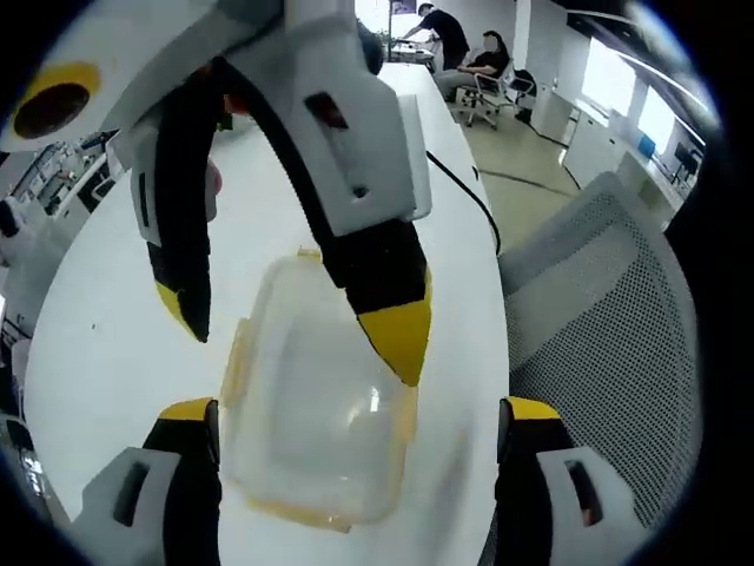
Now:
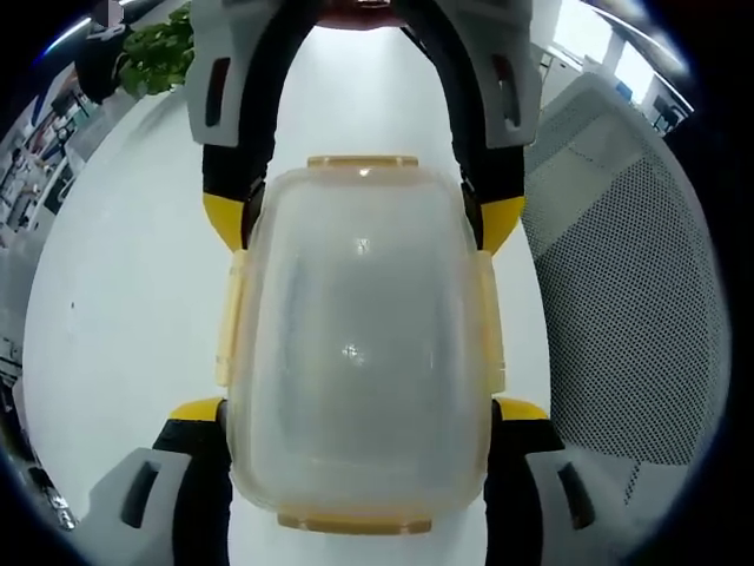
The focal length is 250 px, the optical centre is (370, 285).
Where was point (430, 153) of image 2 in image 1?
hidden
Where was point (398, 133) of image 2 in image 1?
hidden
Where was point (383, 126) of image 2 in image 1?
hidden
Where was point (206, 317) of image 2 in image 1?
[216, 389]
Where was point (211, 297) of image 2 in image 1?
[221, 374]
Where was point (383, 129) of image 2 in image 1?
hidden
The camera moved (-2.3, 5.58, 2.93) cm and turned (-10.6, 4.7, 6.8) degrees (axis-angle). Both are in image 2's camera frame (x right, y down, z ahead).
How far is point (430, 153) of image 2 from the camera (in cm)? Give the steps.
Match in image 1: hidden, so can't triangulate
Depth by eye ≈ 22.8 cm
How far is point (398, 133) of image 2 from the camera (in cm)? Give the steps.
Match in image 1: hidden, so can't triangulate
Depth by eye ≈ 24.1 cm
